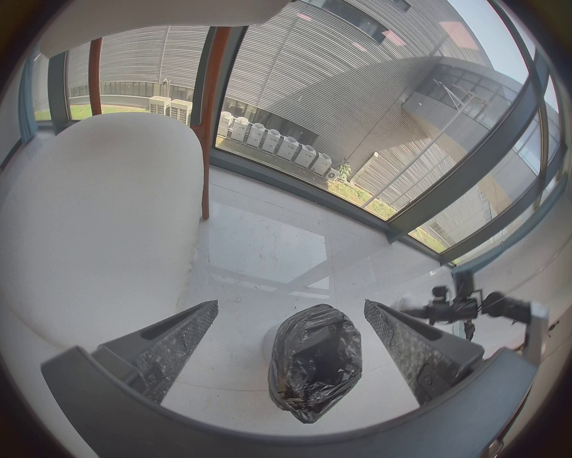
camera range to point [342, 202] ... 103.9cm
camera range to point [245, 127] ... 67.5cm
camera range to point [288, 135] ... 70.4cm
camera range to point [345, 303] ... 69.8cm
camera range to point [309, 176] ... 89.6cm
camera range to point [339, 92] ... 51.6cm
